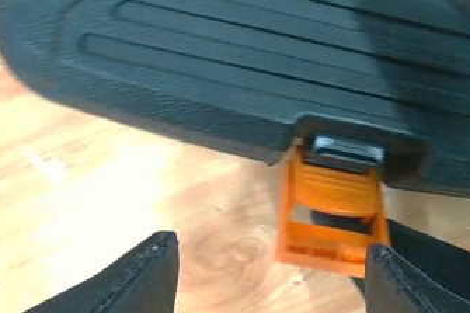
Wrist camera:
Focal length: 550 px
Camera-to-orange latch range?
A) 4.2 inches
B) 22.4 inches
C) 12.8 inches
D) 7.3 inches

D

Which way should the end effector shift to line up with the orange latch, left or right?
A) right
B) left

A

